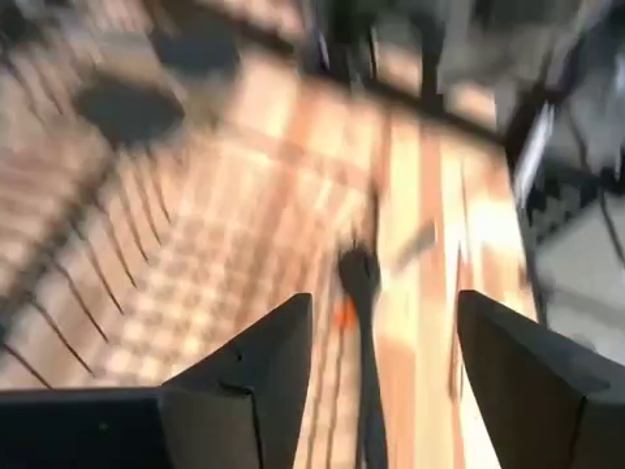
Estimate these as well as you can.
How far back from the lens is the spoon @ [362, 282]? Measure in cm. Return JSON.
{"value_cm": 49.7}

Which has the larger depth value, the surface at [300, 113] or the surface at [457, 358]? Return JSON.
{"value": "surface at [300, 113]"}

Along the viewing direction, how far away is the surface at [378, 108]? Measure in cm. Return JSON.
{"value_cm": 72.1}

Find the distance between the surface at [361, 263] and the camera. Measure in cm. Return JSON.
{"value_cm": 51.3}

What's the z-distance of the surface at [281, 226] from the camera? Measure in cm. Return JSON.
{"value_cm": 50.8}

